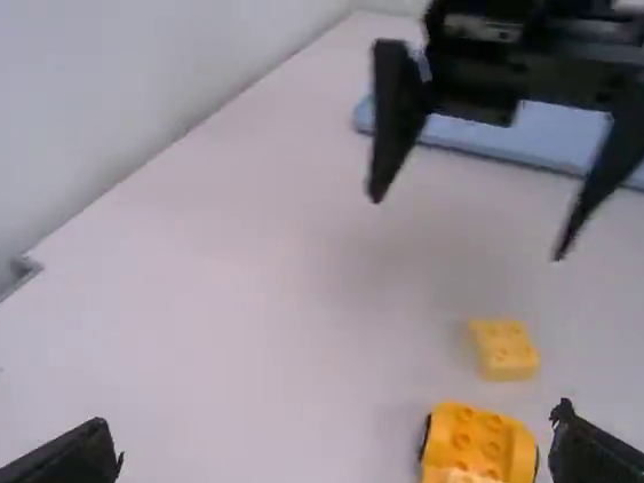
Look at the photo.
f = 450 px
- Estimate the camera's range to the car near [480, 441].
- 0.246 m.
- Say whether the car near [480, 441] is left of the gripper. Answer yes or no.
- No.
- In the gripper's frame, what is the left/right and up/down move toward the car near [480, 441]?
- Right: 0.082 m and down: 0.116 m.
